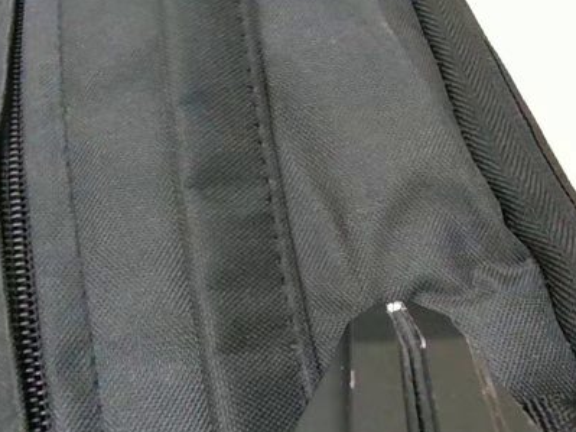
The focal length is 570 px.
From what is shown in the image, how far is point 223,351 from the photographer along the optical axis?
93 millimetres

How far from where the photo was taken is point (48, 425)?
0.091m

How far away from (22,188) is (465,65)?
0.303ft

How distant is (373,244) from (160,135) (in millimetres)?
48

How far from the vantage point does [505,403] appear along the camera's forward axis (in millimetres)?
65

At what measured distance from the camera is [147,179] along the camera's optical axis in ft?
0.369

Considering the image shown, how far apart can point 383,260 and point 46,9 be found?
10.0 cm

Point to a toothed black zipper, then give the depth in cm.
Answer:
(20, 283), 10.4 cm

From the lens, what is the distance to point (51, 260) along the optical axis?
106mm

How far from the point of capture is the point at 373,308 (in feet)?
0.266

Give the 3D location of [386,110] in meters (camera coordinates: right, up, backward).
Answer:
(0.020, 0.021, -0.117)

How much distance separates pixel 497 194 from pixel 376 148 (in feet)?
0.082

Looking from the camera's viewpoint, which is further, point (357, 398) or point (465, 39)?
point (465, 39)

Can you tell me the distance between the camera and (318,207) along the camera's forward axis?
0.108 m

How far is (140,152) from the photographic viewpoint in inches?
4.57

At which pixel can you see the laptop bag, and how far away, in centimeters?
(166, 208), 10.8 centimeters

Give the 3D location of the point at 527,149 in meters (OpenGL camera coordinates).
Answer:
(0.046, 0.013, -0.107)

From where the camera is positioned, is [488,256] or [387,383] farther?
[488,256]
